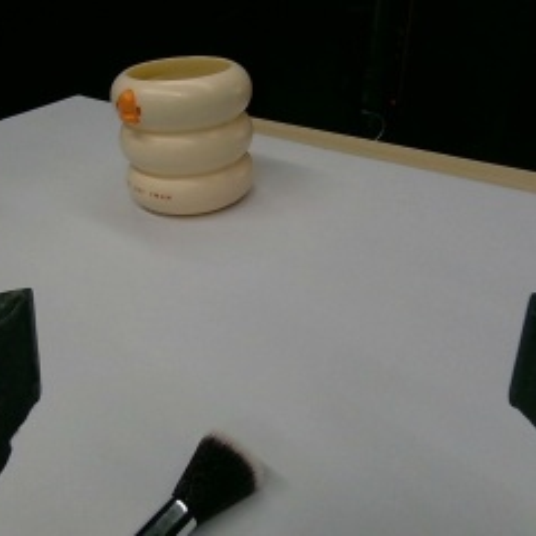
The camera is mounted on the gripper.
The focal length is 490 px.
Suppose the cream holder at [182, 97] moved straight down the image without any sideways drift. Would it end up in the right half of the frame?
no
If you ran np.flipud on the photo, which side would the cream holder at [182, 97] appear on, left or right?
left
